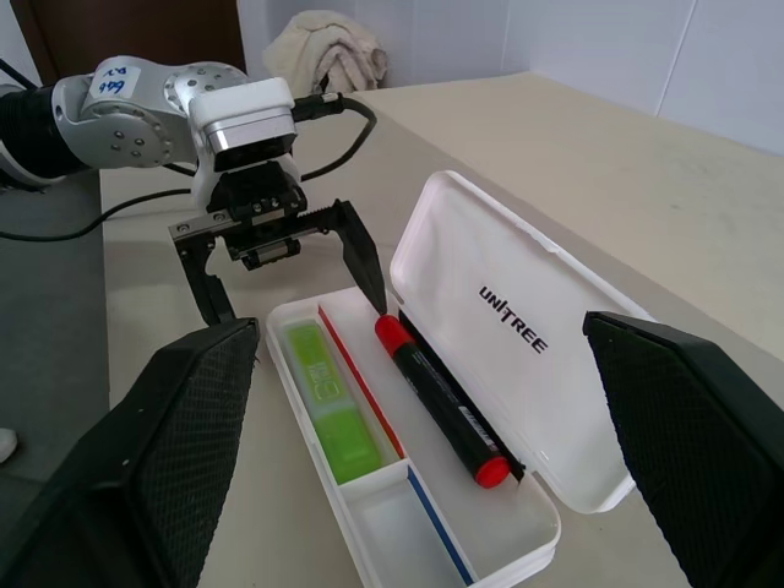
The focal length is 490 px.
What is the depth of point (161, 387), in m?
0.067
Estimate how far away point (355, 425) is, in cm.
24.5
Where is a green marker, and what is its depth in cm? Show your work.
Position in the image: (341, 429)
Edge pixels: (307, 409), (347, 392)
Apparent size = sqrt((347 - 307)^2 + (409 - 392)^2) = 43 px
True size ≈ 2.3 cm
Depth = focal length * true size / apparent size = 490 * 2.3 / 43 = 26.2 cm
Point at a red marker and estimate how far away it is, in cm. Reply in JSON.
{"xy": [472, 444], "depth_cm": 23.5}
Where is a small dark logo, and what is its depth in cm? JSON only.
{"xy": [499, 305], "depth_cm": 25.5}
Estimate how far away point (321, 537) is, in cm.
21.8
